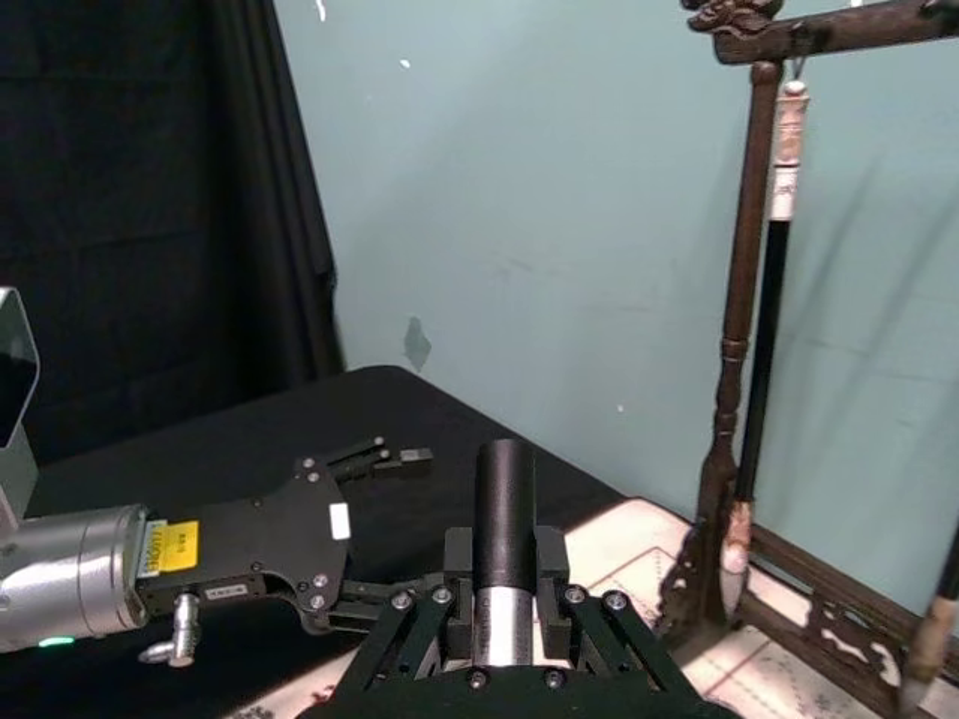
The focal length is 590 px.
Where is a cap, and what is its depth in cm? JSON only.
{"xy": [505, 517], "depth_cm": 16.1}
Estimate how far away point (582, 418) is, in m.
0.526
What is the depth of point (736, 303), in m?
0.267
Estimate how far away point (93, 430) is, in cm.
77.0
